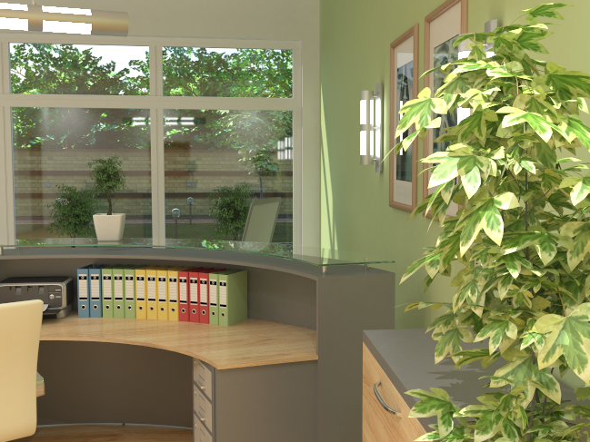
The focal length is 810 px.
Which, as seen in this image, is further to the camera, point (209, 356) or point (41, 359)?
point (41, 359)

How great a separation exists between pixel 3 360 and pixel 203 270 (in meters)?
1.52

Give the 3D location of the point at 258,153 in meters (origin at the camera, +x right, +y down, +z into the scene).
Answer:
(-0.42, -0.78, 9.43)

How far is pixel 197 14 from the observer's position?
913 cm

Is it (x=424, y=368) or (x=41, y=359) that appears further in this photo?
(x=41, y=359)

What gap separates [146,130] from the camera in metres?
9.32

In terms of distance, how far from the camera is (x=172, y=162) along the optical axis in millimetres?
9366

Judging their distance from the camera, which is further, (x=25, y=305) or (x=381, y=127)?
(x=381, y=127)

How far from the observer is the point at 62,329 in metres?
4.40

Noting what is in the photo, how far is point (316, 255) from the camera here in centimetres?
407

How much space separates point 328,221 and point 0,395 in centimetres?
540

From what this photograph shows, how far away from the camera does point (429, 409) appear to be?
1.66m

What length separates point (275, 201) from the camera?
737 centimetres

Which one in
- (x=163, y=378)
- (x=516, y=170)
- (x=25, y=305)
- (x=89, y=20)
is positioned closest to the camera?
(x=516, y=170)

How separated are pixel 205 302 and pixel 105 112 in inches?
209

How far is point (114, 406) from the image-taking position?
5.01 meters

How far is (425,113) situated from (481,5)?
1710mm

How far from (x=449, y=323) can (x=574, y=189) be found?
1.79ft

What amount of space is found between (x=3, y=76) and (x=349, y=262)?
6627mm

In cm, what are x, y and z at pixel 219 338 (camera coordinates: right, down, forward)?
(-38, 60, 414)

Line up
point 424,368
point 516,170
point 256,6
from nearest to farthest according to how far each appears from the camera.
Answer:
1. point 516,170
2. point 424,368
3. point 256,6

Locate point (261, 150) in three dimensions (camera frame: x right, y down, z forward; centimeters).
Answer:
(-38, -82, 943)

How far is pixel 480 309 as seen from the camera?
5.03 ft
